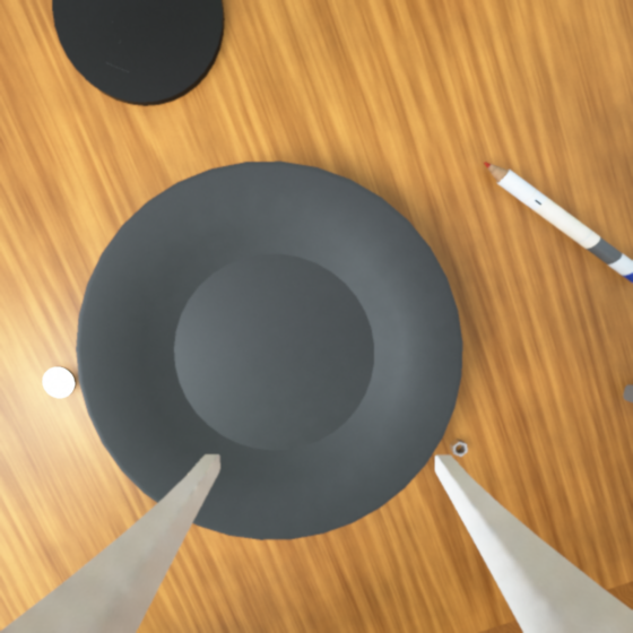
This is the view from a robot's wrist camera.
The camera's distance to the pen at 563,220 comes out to 19.2 centimeters.
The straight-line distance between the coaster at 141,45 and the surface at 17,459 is 28.8 centimeters.
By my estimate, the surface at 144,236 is 18.1 centimeters from the camera.
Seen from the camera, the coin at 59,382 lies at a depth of 20.8 centimeters.
